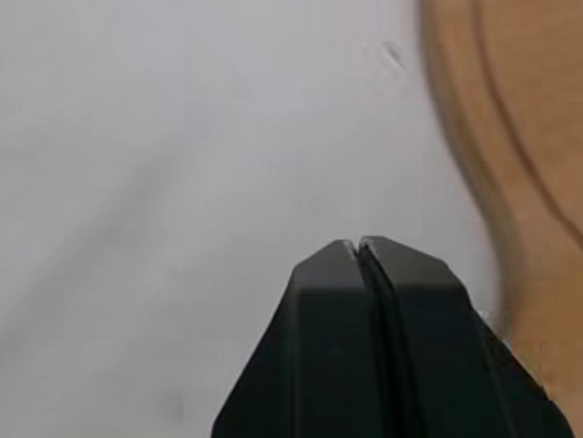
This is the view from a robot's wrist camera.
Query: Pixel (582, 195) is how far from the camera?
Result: It's 19.1 centimetres away.
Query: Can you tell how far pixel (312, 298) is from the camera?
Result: Somewhere near 7.4 centimetres.
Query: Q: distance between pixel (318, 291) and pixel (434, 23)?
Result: About 15.0 centimetres apart.
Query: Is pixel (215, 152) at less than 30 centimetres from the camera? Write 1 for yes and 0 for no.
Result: 1
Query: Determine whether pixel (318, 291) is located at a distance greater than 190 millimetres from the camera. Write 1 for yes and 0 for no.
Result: 0
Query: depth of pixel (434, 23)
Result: 20.6 centimetres, roughly.
